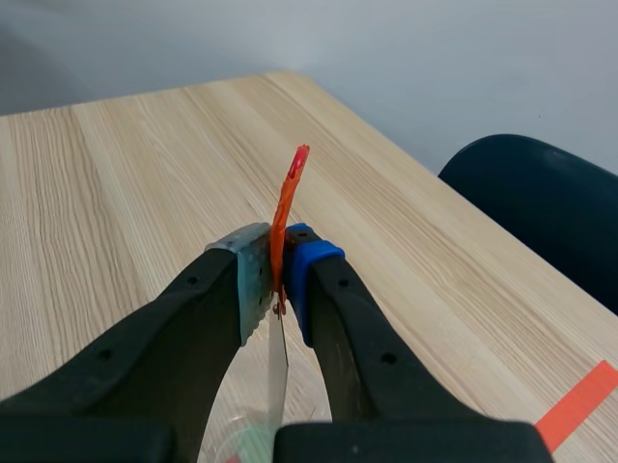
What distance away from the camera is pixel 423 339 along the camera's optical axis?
34.5 cm

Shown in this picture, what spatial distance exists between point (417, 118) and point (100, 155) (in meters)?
0.58

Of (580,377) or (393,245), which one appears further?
(393,245)

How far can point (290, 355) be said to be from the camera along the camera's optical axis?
12.61 inches

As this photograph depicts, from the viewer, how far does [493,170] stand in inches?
19.31

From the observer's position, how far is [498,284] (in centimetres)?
39.9

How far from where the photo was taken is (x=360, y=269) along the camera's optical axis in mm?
395

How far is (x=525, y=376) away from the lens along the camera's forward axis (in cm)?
32.7

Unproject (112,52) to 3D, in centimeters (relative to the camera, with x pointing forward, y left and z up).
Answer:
(71.6, 38.8, 33.9)

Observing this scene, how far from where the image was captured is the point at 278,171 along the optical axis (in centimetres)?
50.0

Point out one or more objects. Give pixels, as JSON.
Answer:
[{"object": "strip", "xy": [288, 188]}]

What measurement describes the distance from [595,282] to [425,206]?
0.21 metres

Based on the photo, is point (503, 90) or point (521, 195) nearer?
point (521, 195)

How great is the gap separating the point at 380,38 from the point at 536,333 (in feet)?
1.80

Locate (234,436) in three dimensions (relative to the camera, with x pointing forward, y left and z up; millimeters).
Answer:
(269, 58, -149)

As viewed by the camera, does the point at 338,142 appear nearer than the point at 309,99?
Yes

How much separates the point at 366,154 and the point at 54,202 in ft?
1.30

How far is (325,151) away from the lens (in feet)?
1.78
